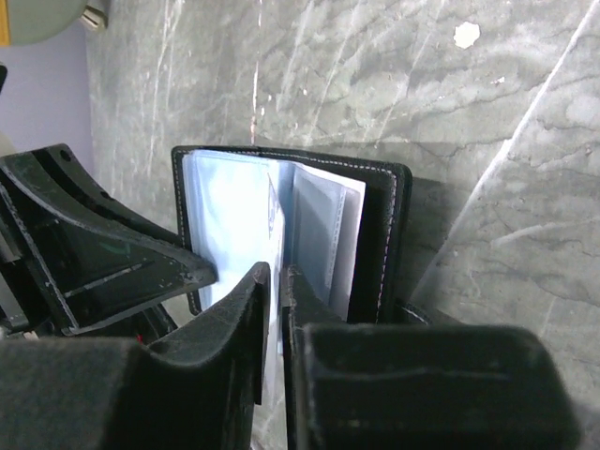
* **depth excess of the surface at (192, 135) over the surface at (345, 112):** 12.7 cm
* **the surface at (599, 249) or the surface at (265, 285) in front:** The surface at (599, 249)
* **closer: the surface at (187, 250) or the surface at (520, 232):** The surface at (520, 232)
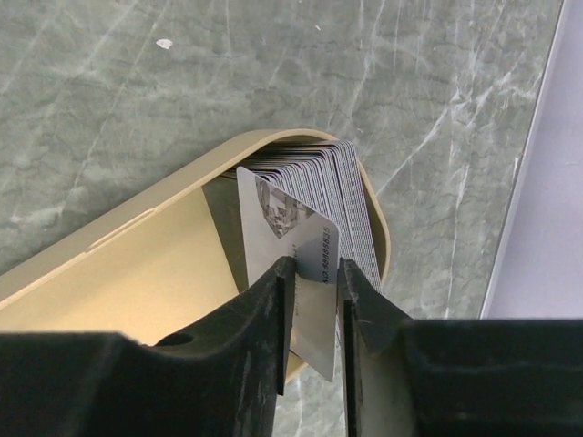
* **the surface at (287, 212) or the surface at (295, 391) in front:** The surface at (287, 212)
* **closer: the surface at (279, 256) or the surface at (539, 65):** The surface at (279, 256)
